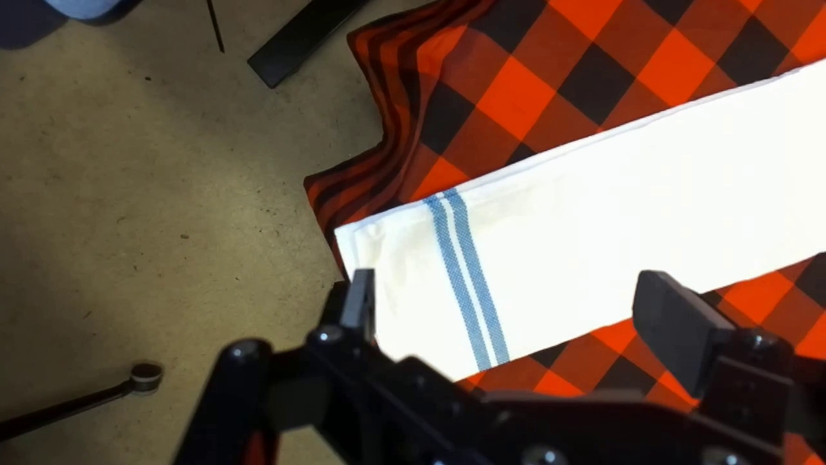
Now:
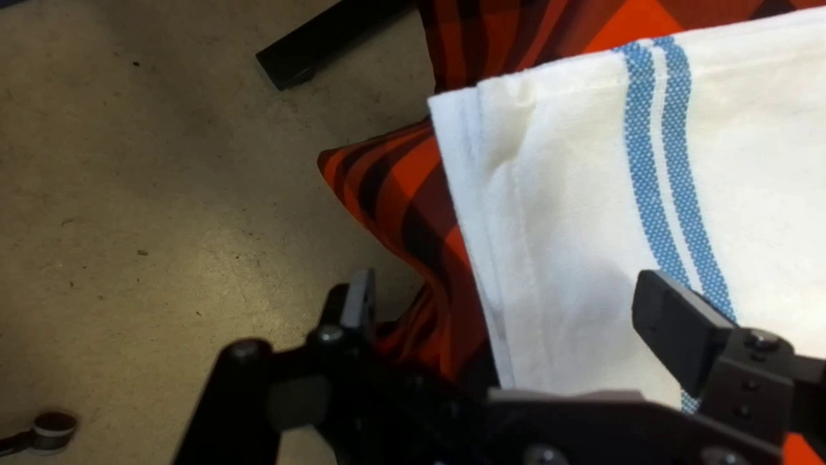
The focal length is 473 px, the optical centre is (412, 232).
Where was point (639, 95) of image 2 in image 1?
[440, 221]
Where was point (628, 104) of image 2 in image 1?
[435, 226]
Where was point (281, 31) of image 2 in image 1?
[264, 31]
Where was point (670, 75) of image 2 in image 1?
[454, 210]
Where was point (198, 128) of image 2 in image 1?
[209, 127]
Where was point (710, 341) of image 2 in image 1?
on the gripper
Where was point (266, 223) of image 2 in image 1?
[279, 200]
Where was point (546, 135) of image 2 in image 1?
[392, 248]
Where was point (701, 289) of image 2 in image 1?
[484, 312]
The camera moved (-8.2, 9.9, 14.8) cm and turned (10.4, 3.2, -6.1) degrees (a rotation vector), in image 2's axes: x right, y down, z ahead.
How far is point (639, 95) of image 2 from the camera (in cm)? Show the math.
Match in image 1: (440, 221)
Lens distortion: small
Corrected for the turn = (440, 221) rotated by (-10.4, -3.2, 6.1) degrees = (410, 309)
Parallax in x = 410 - 639 = -229 px
Pixels from centre = 410 - 412 = -2 px
Depth = (focal length * move right - pixels from centre * move ahead) / parallax = (473 * (-8.2) - (-2) * 14.8) / (-229) = (-3878.6 - (-29.6)) / (-229) = -3849 / (-229) = 16.8 cm
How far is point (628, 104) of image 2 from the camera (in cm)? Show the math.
Match in image 1: (435, 226)
Lens distortion: small
Corrected for the turn = (435, 226) rotated by (-10.4, -3.2, 6.1) degrees = (405, 314)
Parallax in x = 405 - 628 = -223 px
Pixels from centre = 405 - 412 = -7 px
Depth = (focal length * move right - pixels from centre * move ahead) / parallax = (473 * (-8.2) - (-7) * 14.8) / (-223) = (-3878.6 - (-103.6)) / (-223) = -3775 / (-223) = 16.9 cm
